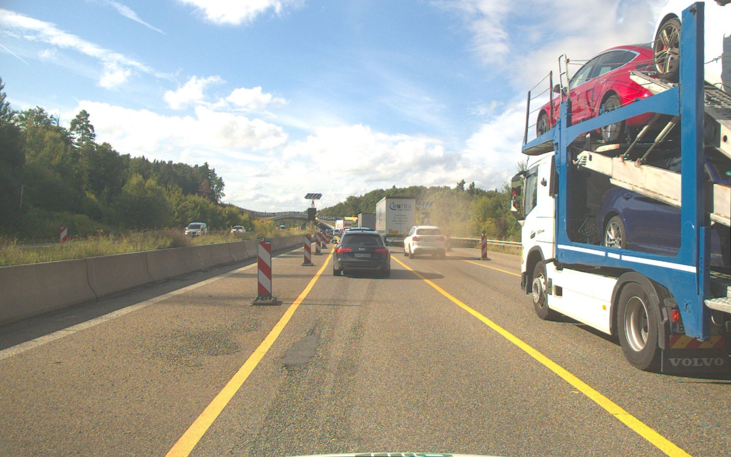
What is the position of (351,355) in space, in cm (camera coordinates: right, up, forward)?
(-25, -154, 759)

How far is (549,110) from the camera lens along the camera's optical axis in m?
11.2

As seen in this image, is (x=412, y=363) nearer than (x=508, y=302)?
Yes

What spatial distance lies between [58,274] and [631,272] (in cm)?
974

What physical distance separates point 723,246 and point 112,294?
11.7 metres

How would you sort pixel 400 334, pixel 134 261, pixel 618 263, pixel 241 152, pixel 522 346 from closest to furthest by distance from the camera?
pixel 618 263 → pixel 522 346 → pixel 400 334 → pixel 241 152 → pixel 134 261

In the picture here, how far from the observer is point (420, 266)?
84.9 feet

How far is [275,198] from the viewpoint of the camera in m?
12.6

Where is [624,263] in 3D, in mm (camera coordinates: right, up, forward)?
(3033, -442, 7371)

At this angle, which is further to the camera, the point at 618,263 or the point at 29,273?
the point at 29,273

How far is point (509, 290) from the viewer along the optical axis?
621 inches

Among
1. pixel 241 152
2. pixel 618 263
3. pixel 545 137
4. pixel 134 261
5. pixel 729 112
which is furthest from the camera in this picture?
pixel 134 261

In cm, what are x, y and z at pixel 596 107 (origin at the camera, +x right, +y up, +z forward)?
(327, 163, 894)

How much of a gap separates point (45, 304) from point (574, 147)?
356 inches

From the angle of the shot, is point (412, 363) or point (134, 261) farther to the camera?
point (134, 261)

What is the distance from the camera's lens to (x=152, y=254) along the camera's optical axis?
16.4 meters

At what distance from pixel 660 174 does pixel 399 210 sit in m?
45.0

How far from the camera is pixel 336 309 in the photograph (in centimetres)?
1160

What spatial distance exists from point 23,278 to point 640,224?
31.1 feet

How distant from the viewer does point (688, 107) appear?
588cm

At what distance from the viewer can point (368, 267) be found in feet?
62.1

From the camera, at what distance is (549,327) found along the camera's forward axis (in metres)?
9.66

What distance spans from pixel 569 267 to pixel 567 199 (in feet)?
3.41
